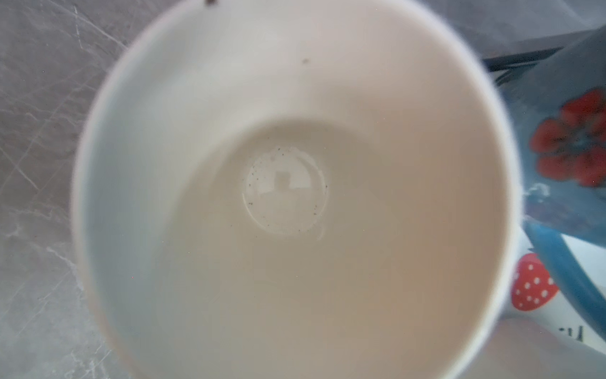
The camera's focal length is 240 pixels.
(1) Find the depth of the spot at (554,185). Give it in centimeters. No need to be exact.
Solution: It's 9 cm away.
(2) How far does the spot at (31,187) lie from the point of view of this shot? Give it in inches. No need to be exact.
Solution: 5 in, roughly.
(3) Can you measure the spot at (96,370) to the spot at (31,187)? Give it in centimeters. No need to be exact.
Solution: Somewhere around 12 cm.
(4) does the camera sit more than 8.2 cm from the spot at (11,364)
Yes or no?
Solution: Yes.
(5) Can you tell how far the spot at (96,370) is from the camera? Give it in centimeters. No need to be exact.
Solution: About 15 cm from the camera.
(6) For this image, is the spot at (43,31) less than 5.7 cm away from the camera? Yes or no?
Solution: No.
